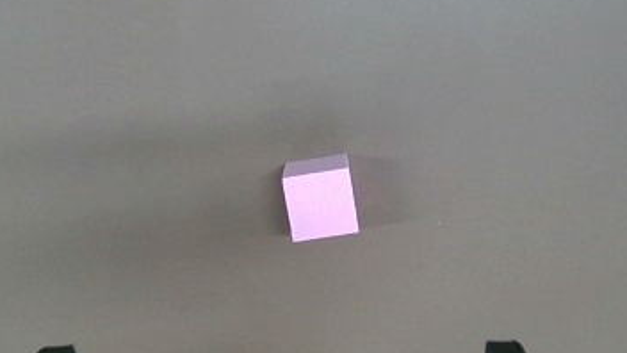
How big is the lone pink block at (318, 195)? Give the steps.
Real size ≈ 7.1 cm
Endpoints: (313, 160), (325, 237)
Size in pixels = √((325 − 313)² + (237 − 160)²) = 78 px
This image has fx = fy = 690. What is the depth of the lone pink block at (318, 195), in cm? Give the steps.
Depth = focal length × real size ÷ size in pixels = 690 × 7.1 ÷ 78 = 62.8 cm
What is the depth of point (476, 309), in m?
0.685
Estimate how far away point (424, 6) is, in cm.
64.7
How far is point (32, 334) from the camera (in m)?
0.698
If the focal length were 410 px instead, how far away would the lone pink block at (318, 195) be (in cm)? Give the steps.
Depth = focal length × real size ÷ size in pixels = 410 × 7.1 ÷ 78 = 37.3 cm
